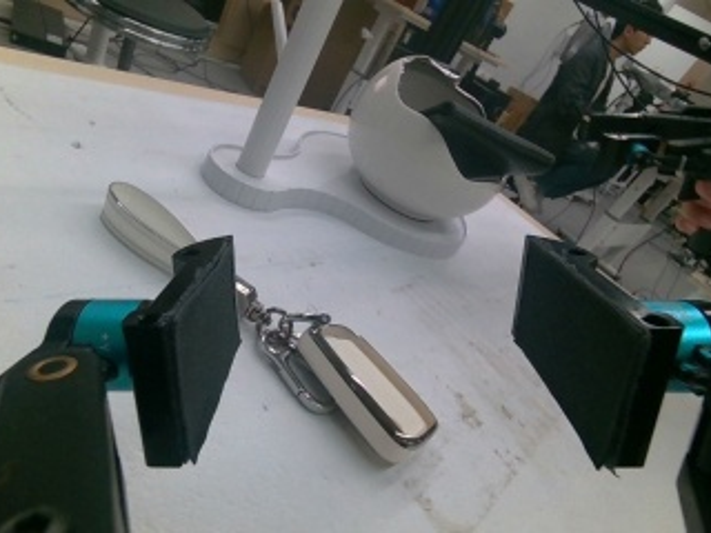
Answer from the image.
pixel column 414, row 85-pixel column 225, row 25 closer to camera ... pixel column 414, row 85
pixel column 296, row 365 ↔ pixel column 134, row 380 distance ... 137mm
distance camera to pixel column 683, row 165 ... 362mm
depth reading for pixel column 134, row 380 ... 74mm
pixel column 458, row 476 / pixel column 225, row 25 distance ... 2851mm
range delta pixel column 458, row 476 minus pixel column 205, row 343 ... 128mm
